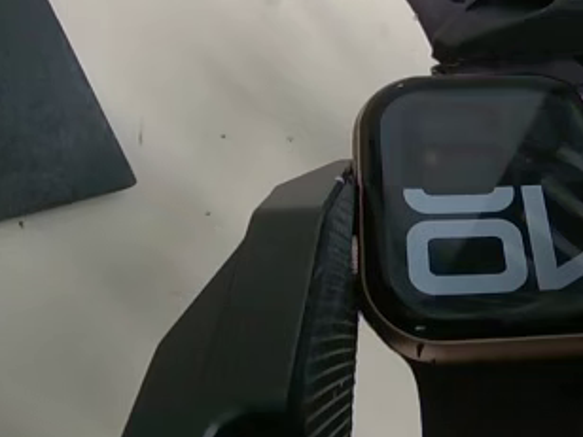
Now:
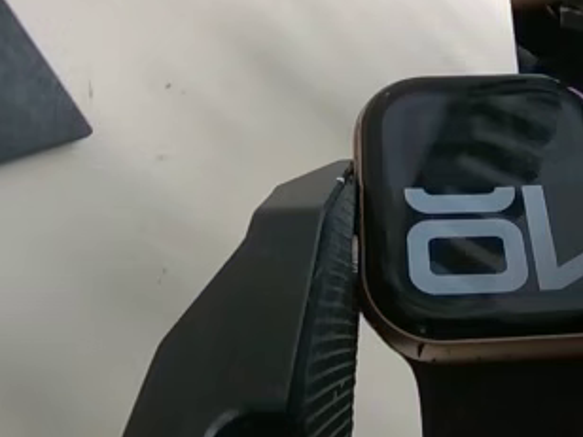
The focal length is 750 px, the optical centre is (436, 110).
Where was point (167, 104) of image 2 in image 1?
[218, 157]
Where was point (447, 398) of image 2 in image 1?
on the gripper
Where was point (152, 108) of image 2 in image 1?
[201, 160]
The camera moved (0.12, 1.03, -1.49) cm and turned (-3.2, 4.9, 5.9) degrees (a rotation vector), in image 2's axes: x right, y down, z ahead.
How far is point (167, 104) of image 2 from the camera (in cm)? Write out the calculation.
In image 1: (218, 157)
Lens distortion: small
Without the rotation = (218, 157) rotated by (3.2, -4.9, -5.9) degrees = (151, 142)
Disparity in y = 142 - 104 = 38 px
Pixels from centre = 142 - 110 = 32 px
Depth = (focal length * move down - pixels from centre * move ahead) / disparity = (750 * 1.03 - 32 * (-1.49)) / 38 = (772.5 - (-47.68)) / 38 = 820.18 / 38 = 21.6 cm
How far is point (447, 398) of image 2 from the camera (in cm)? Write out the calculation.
In image 1: it moves with the camera, so can't triangulate
Depth ~ 8.6 cm
